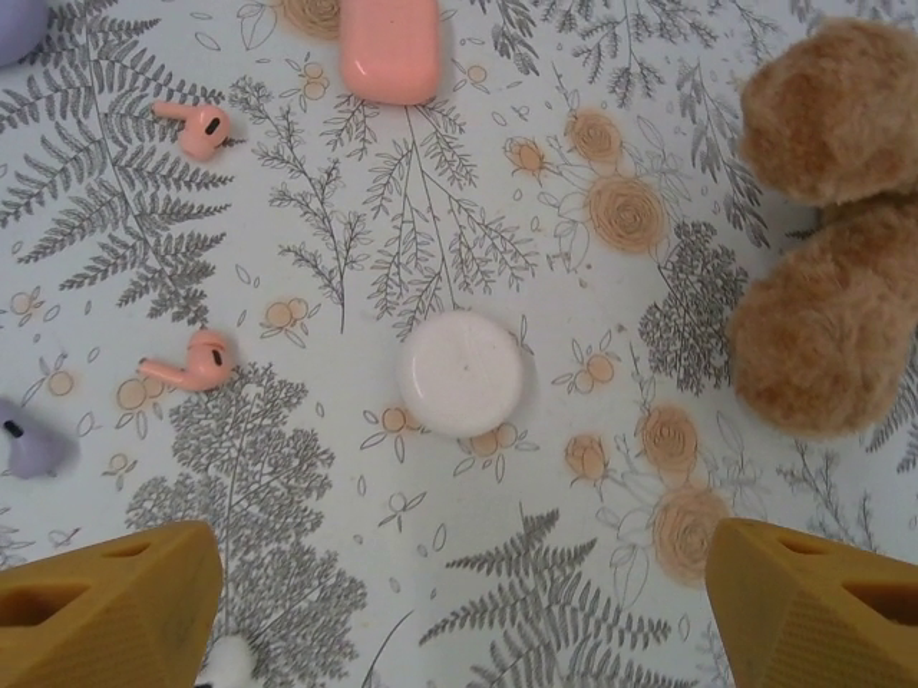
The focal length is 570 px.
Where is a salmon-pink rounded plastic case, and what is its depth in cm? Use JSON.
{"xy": [389, 45], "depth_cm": 24.1}
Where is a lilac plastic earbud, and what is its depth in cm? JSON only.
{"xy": [27, 442], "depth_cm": 18.5}
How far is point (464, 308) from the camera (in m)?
0.240
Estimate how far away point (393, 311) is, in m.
0.234
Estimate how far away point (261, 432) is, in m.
0.212
